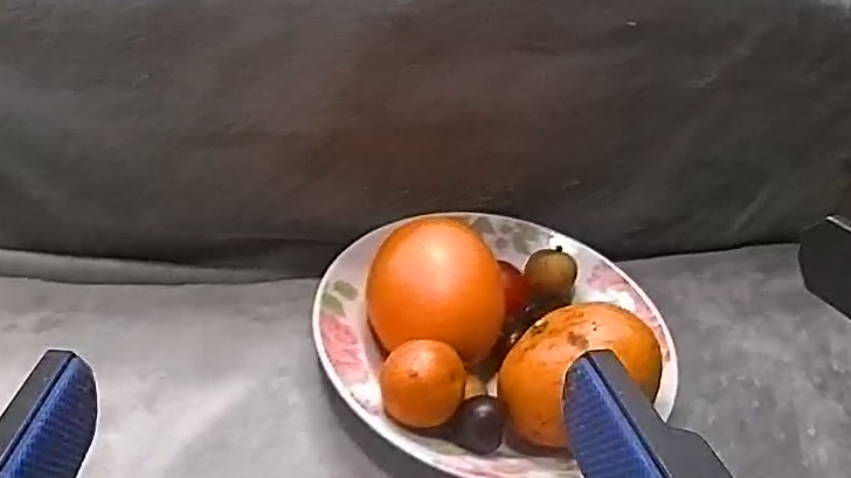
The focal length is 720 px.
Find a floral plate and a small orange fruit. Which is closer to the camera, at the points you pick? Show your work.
Floral plate: pixel (340, 320), depth ≈ 33.5 cm
Small orange fruit: pixel (424, 379), depth ≈ 27.6 cm
Compare the depths: 27.6 < 33.5
Closer: small orange fruit
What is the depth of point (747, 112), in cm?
39.5
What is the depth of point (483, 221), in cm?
40.0
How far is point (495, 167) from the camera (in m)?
0.385
